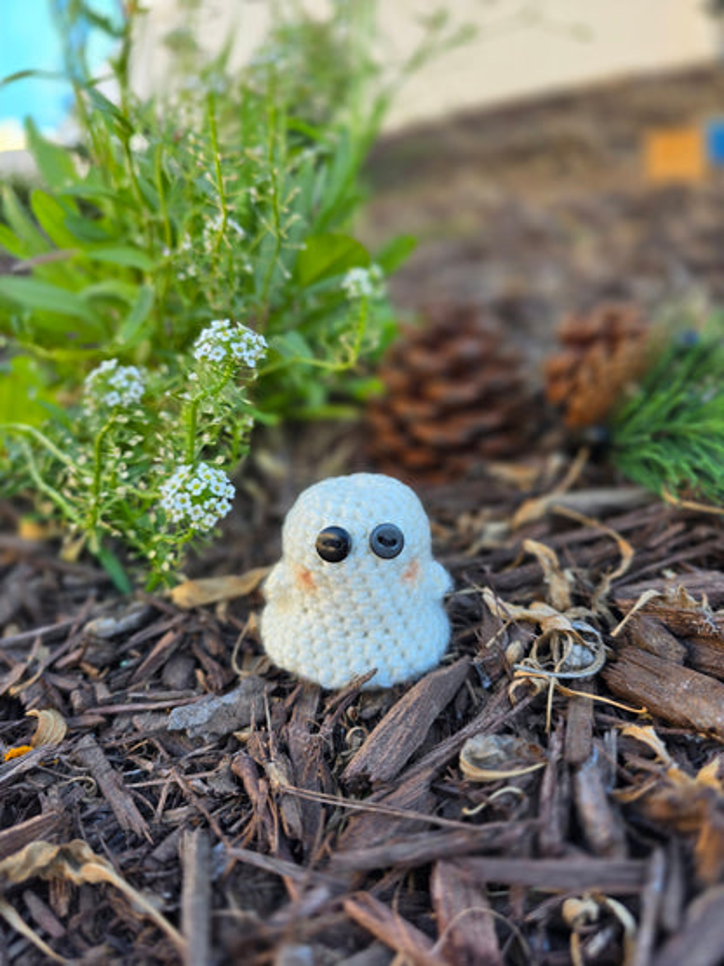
Question: Which is farther away in this picture, the wood chip seen at (561, 874) or the plant stem seen at (98, 474)?
Answer: The plant stem, I'd say.

Question: Which is farther away in this picture, the white crochet ghost seen at (355, 585) or the dead leaf seen at (216, 589)?
Answer: The dead leaf, I'd say.

Question: Which is farther away in this picture, the spot at (284, 798) or the pine cone seen at (449, 397)?
Answer: The pine cone seen at (449, 397), I'd say.

Question: Which is farther away in this picture, the spot at (691, 744) or the spot at (6, 108)?
Answer: The spot at (6, 108), I'd say.

